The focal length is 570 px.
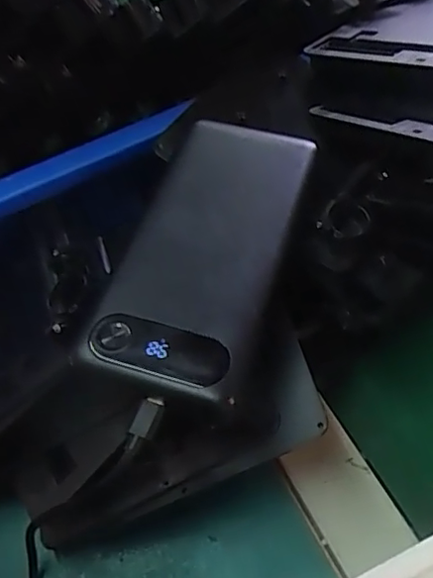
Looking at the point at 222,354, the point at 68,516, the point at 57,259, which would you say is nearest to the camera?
the point at 222,354

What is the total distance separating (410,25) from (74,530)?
0.365 meters

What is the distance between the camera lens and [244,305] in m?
0.242

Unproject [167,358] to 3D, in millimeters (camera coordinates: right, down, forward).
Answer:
(-19, 28, 228)

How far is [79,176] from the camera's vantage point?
1.091ft

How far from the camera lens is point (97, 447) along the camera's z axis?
0.864ft

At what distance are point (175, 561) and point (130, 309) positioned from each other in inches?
5.14

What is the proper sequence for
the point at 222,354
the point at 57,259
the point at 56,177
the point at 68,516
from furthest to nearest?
the point at 56,177 → the point at 57,259 → the point at 68,516 → the point at 222,354

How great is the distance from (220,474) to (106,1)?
0.239m

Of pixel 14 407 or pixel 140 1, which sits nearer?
pixel 14 407

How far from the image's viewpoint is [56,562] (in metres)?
0.279

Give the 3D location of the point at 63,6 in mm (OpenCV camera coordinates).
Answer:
(-74, -138, 293)

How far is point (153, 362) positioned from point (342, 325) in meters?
0.108

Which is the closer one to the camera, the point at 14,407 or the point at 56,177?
the point at 14,407

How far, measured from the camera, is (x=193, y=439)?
25.7 centimetres

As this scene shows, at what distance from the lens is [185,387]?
22.2 cm

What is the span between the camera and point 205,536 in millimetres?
282

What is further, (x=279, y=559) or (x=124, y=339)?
(x=279, y=559)

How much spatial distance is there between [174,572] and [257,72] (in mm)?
294

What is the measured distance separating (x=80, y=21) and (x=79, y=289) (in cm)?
13.9

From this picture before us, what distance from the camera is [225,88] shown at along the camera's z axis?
1.205ft

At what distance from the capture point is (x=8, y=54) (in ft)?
1.022

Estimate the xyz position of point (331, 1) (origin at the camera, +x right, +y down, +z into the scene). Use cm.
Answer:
(7.3, -18.2, 37.0)
